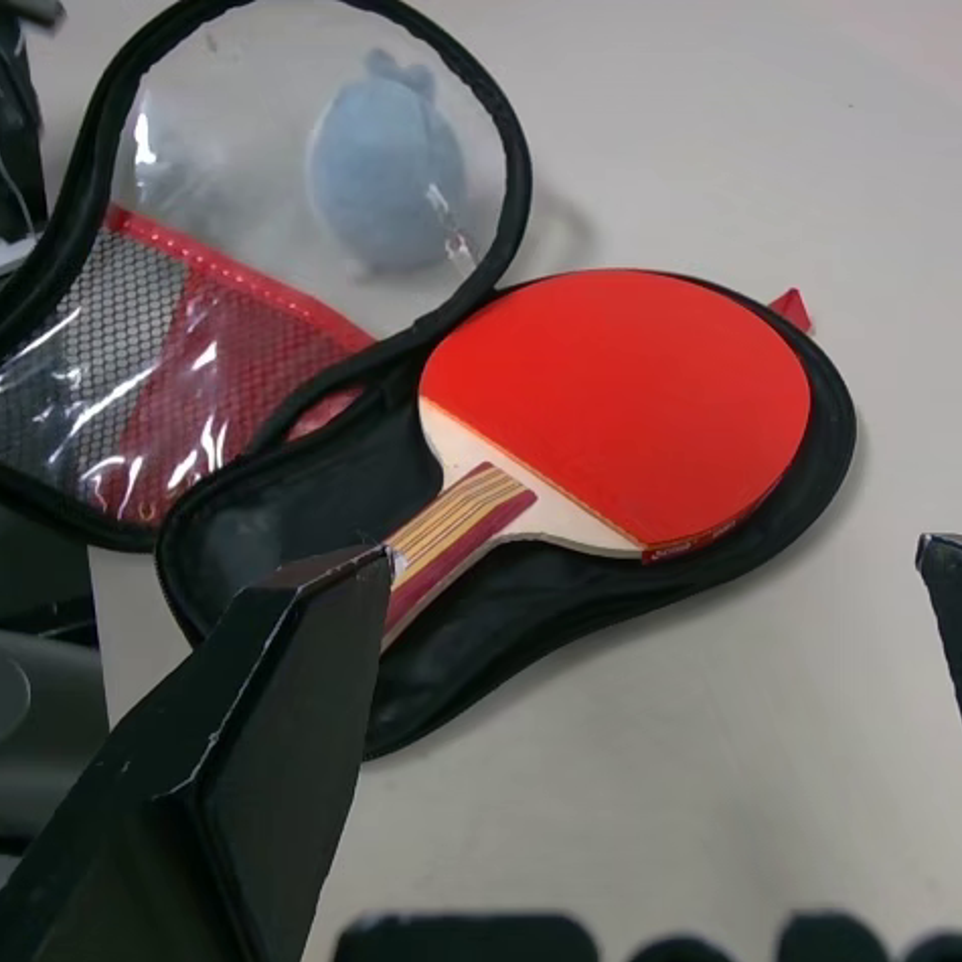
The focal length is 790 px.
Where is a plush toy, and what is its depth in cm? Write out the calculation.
Position in the image: (385, 167)
Endpoints: (308, 159), (462, 159)
Size in the image = 462 - 308 = 154 px
Physical size ≈ 6.8 cm
Distance = focal length * physical size / size in the image = 790 * 6.8 / 154 = 34.9 cm
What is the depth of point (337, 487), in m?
0.274
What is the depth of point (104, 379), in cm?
30.2
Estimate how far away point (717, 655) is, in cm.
25.3
